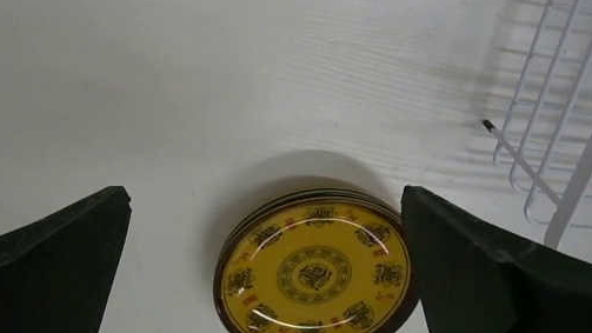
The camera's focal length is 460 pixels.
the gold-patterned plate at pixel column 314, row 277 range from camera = 33.8 cm
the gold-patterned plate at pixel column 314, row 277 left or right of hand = right
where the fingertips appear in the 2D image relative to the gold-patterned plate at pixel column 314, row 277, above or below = above
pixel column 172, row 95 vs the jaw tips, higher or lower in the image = higher
